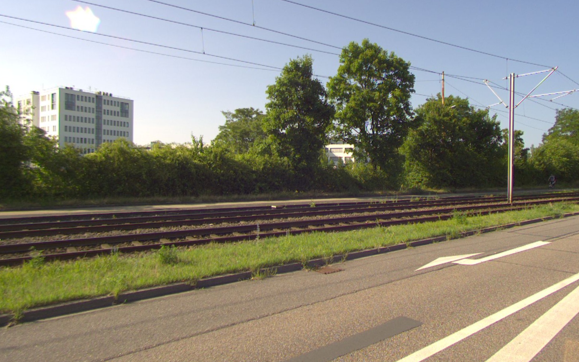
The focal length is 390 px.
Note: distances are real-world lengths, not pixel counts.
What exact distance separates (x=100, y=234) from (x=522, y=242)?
10.4 m

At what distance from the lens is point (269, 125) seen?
25.8 m

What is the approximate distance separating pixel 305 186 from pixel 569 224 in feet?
56.4

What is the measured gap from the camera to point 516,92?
22.6m

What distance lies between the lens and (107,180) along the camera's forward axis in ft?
65.0

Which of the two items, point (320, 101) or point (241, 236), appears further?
point (320, 101)

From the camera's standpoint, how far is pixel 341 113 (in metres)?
29.7

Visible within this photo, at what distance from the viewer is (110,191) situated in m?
19.8

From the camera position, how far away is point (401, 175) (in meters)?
32.8

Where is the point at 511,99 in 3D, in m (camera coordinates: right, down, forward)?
(13.02, -4.56, 22.71)

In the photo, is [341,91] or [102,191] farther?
[341,91]

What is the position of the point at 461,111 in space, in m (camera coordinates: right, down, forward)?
(16.69, -6.45, 37.67)

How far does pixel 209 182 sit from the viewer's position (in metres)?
22.9

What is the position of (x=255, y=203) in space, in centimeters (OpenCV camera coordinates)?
(-167, 109, 1942)

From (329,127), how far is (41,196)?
1940 cm

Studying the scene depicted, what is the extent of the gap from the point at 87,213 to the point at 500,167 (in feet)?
138

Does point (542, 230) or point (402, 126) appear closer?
point (542, 230)

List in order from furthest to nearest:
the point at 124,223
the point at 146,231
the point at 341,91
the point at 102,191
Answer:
the point at 341,91
the point at 102,191
the point at 124,223
the point at 146,231

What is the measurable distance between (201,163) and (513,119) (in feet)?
59.9

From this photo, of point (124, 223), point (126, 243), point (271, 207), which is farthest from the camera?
point (271, 207)

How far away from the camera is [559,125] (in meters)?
63.1

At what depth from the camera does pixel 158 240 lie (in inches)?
383

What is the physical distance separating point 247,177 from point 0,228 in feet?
47.9
